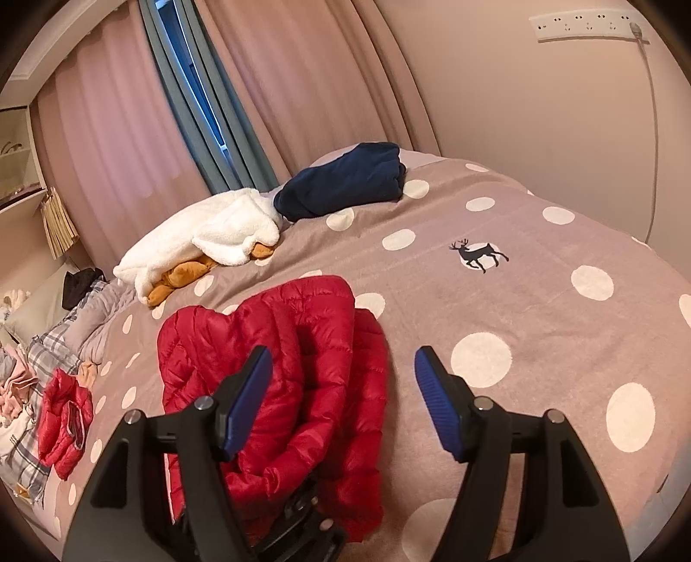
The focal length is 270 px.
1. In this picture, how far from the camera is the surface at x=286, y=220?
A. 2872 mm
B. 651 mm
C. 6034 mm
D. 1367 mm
B. 651 mm
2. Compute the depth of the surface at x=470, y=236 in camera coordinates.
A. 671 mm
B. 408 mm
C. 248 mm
B. 408 mm
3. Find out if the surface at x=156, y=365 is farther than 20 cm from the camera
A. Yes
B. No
A. Yes
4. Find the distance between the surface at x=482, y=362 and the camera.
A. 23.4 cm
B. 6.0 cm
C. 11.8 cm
A. 23.4 cm
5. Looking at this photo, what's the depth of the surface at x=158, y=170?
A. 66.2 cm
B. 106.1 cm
B. 106.1 cm
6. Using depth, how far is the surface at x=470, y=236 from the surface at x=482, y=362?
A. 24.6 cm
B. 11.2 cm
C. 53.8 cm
A. 24.6 cm
